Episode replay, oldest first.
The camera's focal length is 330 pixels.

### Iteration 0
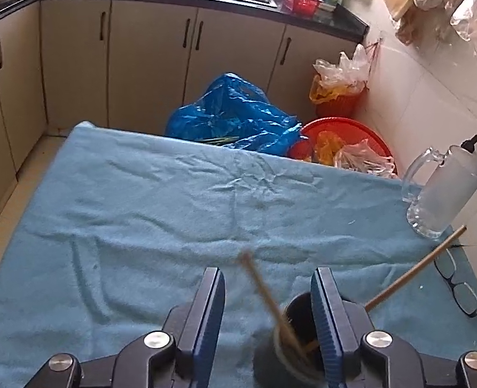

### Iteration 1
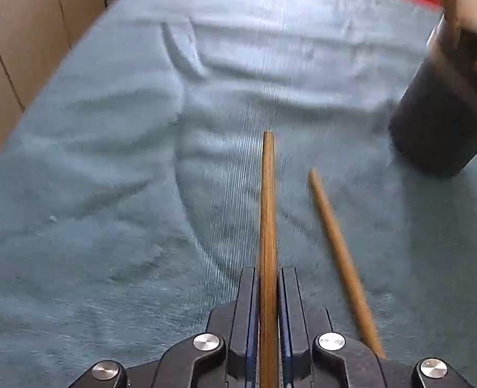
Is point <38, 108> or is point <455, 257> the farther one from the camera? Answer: Point <38, 108>.
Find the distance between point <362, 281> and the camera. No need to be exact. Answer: 17 cm.
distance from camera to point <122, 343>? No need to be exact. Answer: 15 cm.
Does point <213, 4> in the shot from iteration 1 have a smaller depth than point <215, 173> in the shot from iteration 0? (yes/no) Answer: Yes.
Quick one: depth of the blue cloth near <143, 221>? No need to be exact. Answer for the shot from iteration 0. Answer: 41 cm.
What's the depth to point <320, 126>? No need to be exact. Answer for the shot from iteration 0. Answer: 93 cm.
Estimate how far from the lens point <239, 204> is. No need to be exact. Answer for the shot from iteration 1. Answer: 20 cm.
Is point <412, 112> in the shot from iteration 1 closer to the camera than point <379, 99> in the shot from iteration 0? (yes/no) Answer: Yes.
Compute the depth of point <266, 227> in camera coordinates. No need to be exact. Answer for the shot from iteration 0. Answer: 44 cm.
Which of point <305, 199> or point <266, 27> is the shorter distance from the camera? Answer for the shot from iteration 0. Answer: Point <305, 199>.
